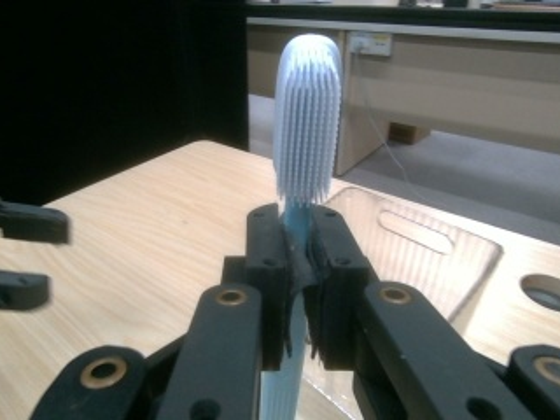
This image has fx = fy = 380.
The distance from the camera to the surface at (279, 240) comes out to 8.9 cm.
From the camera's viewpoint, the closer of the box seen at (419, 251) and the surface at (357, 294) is the surface at (357, 294).
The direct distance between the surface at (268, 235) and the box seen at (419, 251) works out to 19.8 cm.
